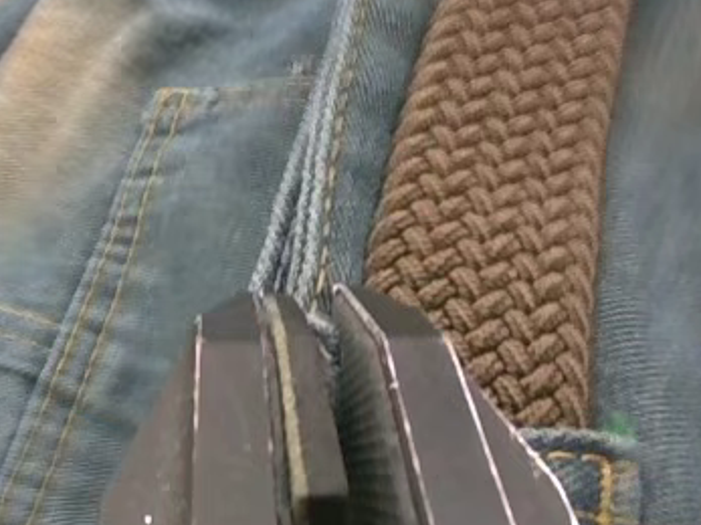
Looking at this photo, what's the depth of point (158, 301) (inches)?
6 inches

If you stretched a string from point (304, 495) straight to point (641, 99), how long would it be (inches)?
4 inches

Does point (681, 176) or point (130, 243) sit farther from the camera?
point (130, 243)

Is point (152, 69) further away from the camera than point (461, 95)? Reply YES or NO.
YES

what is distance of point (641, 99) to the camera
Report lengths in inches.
6 inches

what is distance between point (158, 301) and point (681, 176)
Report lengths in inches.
4 inches

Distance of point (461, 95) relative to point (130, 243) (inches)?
3 inches

